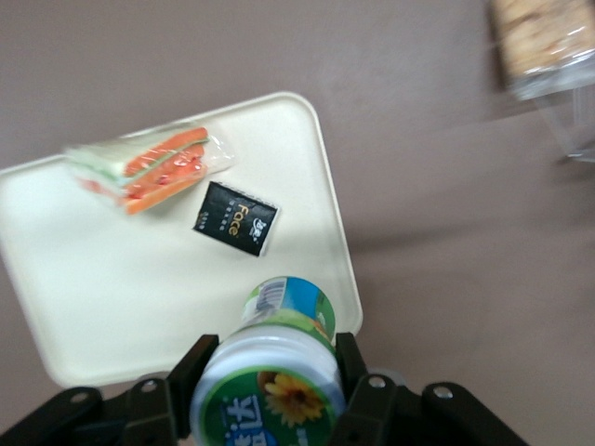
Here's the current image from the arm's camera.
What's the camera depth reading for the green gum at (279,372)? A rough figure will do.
0.11 m

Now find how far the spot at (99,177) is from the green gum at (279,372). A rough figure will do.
0.25 m

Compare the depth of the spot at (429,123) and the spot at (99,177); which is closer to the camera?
the spot at (99,177)

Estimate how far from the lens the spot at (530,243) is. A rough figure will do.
0.36 m

